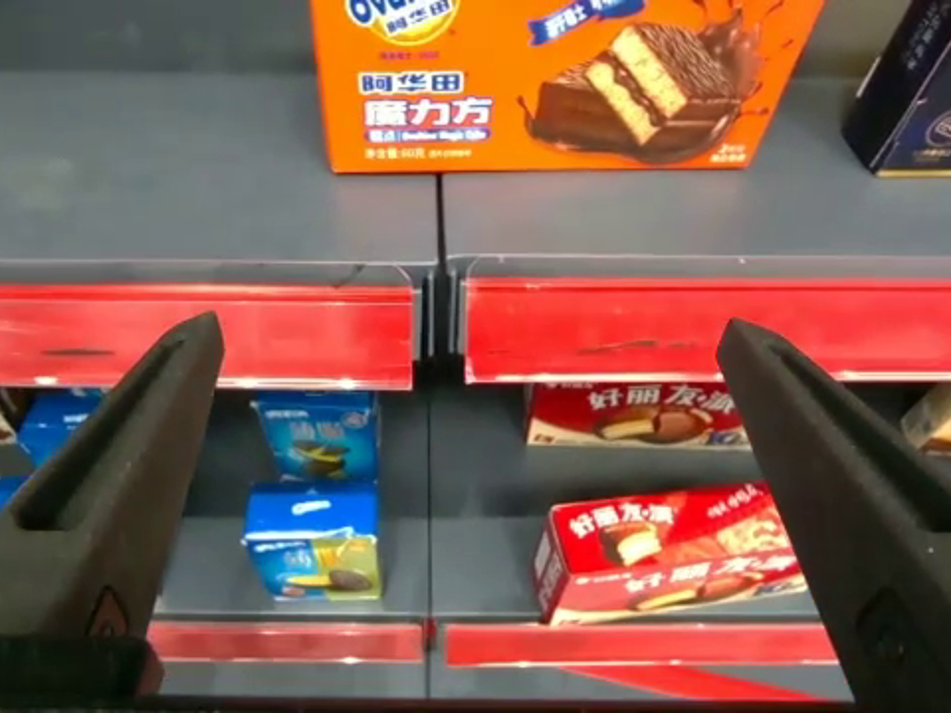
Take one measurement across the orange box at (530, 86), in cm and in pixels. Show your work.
Actual span ≈ 17.9 cm
Edges: (321, 86), (783, 86)
Span in the image = 783 - 321 = 462 px
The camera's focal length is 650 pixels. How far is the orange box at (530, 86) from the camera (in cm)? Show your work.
Depth = focal length × actual span / span in the image = 650 × 17.9 / 462 = 25.2 cm
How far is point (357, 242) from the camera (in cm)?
25.1
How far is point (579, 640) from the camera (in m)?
0.568
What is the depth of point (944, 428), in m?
0.632
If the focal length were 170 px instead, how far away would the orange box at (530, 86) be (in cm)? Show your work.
Depth = focal length × actual span / span in the image = 170 × 17.9 / 462 = 6.6 cm
